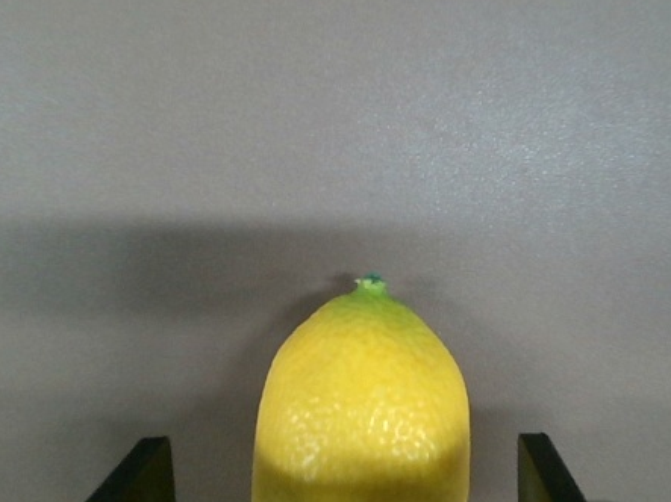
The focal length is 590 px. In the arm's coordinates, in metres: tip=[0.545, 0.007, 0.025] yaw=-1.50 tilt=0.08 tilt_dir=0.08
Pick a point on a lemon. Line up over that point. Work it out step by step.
Lemon: at (359, 489)
Where the gripper would land: (346, 443)
Error right in the image ≈ 0.005 m
Error up in the image ≈ 0.004 m
Image right, in the arm's axes = (cos(yaw), sin(yaw)) = (cos(-1.50), sin(-1.50)) = (0.071, -0.997)
Image up, in the arm's axes = (-sin(yaw), cos(yaw)) = (0.997, 0.071)
Move = error right · image right + error up · image up = 0.005 · (0.071, -0.997) + 0.004 · (0.997, 0.071) = (0.004, -0.005) m
New position = tip + move = (0.545, 0.007) + (0.004, -0.005) = (0.549, 0.002) m
Distance to move = √(0.004² + (-0.005)²) = 0.006 m
Already lined up (within 0.02 m)? 0.006 < 0.02, so yes
